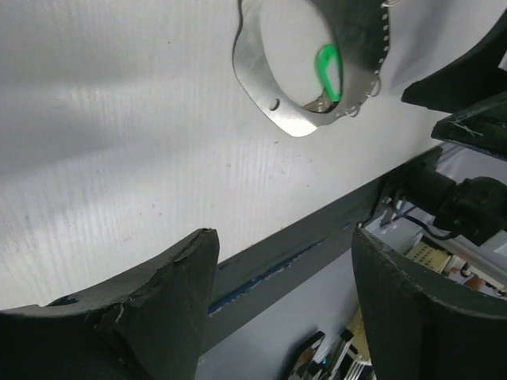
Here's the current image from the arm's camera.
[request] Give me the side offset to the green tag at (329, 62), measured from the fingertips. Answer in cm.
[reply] right by 3.3
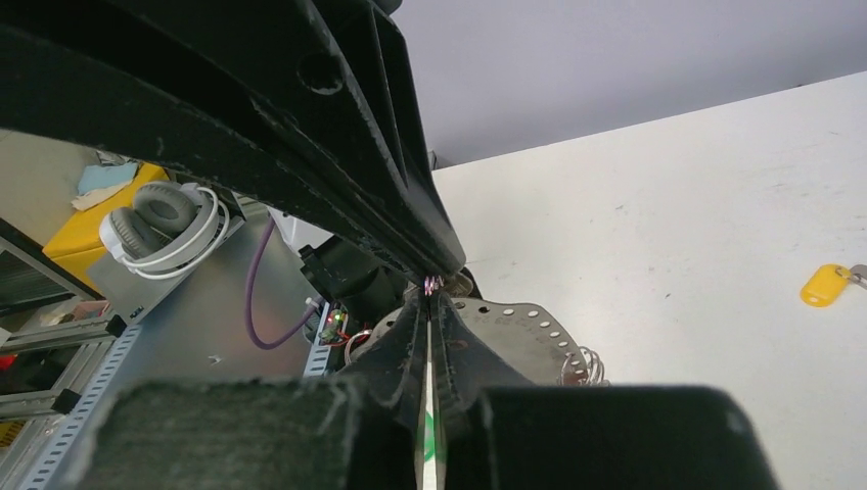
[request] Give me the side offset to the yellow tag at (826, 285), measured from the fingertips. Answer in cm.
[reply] right by 34.3
